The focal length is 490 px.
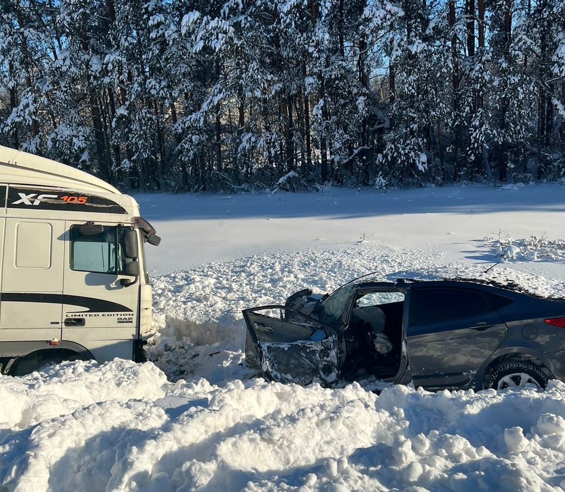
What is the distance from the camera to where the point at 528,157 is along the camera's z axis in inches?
969

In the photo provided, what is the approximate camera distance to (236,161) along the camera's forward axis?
26.6 meters

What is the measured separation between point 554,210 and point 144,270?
46.4 ft

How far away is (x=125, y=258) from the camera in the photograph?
21.2 feet

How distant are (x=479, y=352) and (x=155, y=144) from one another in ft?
89.2

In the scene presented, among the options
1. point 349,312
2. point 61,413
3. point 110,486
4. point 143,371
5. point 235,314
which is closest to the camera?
point 110,486

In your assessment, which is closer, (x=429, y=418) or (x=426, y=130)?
(x=429, y=418)

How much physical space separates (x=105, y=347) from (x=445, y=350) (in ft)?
13.6

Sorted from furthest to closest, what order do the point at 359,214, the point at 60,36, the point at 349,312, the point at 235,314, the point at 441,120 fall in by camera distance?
the point at 60,36, the point at 441,120, the point at 359,214, the point at 235,314, the point at 349,312

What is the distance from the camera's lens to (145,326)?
6.49 meters

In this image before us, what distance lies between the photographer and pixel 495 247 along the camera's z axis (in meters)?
11.6

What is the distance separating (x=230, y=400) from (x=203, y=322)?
15.5 feet

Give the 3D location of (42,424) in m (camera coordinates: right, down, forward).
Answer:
(-1.55, 1.16, 3.18)

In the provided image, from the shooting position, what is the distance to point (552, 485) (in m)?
2.81

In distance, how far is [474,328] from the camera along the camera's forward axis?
5.20m

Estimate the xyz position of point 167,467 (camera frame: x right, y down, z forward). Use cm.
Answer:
(-69, 132, 294)

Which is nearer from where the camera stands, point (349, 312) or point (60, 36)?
point (349, 312)

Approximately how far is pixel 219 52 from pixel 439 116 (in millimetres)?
10966

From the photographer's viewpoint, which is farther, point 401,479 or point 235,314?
point 235,314

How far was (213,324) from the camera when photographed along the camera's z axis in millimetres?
8398

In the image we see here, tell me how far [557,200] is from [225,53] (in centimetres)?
1598

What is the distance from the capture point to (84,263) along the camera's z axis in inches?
248

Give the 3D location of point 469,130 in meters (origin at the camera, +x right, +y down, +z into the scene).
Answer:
(8.89, -5.52, 23.41)
